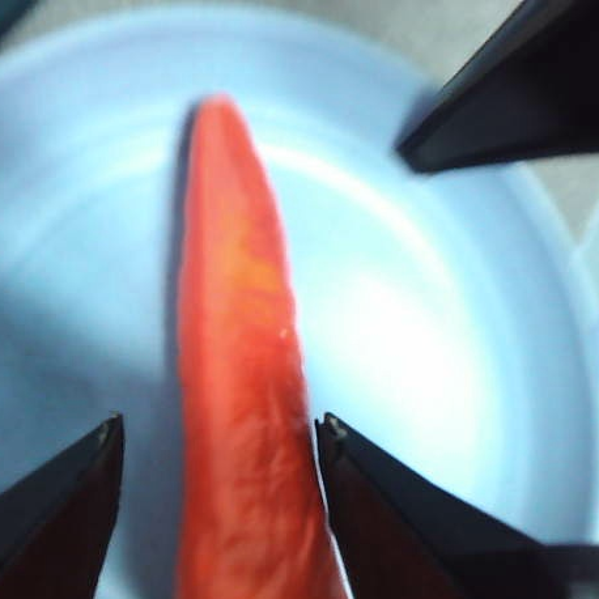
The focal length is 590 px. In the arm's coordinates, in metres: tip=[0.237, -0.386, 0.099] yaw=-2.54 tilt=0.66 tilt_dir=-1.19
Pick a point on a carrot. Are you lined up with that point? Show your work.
Carrot: at (239, 328)
Where the gripper would land, going straight down: (215, 438)
Offset right in the image ≈ 0.007 m
Offset up in the image ≈ 0.028 m
Image right, in the arm's axes = (cos(yaw), sin(yaw)) = (cos(-2.54), sin(-2.54)) = (-0.824, -0.566)
Image up, in the arm's axes = (-sin(yaw), cos(yaw)) = (0.566, -0.824)
Move = offset right × image right + offset up × image up = 0.007 × (-0.824, -0.566) + 0.028 × (0.566, -0.824) = (0.010, -0.027) m
Goal = tip + move = (0.237, -0.386) + (0.010, -0.027) = (0.247, -0.413) m
Length of the move = √(0.010² + (-0.027)²) = 0.029 m
Lined up (within 0.02 m)? 0.029 ≥ 0.02, so no
